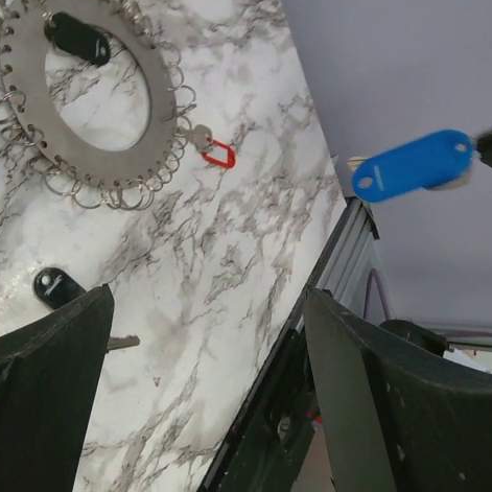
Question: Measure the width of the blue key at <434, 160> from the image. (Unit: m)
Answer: Best guess: 0.019 m.

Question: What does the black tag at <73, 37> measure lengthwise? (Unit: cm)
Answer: Best guess, 4.8 cm.

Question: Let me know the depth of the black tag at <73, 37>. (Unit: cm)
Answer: Roughly 26.3 cm.

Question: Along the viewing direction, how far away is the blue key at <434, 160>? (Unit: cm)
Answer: I'd say 16.2 cm.

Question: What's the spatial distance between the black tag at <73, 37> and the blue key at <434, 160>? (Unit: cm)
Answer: It's about 23.1 cm.

